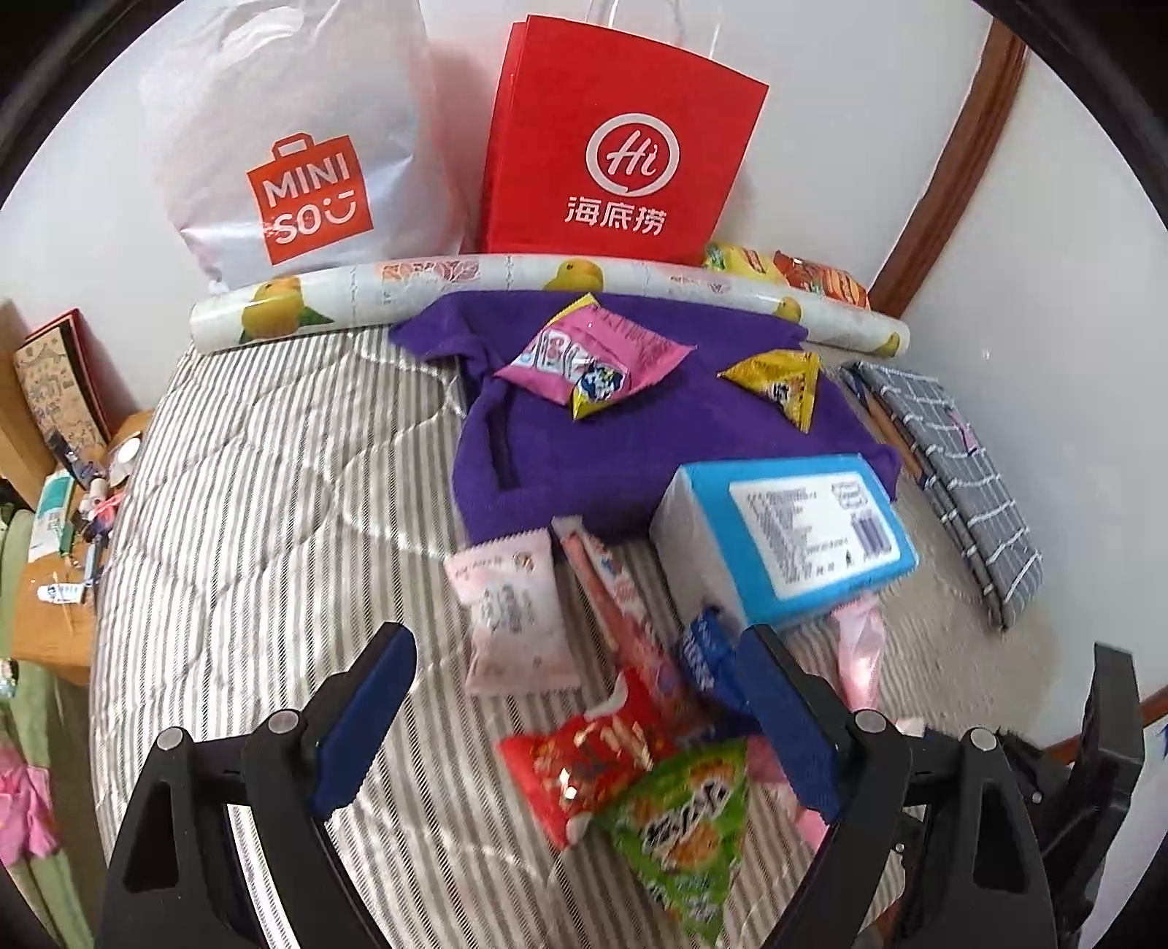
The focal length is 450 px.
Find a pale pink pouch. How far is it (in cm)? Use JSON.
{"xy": [512, 612], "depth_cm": 19.7}
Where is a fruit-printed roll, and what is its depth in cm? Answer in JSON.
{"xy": [468, 282], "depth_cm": 31.1}
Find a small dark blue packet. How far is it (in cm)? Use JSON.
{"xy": [704, 647], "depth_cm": 18.3}
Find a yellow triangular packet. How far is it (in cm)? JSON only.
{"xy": [778, 377], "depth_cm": 33.4}
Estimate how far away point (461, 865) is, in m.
0.141
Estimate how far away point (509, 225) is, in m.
0.341
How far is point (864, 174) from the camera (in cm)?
42.1
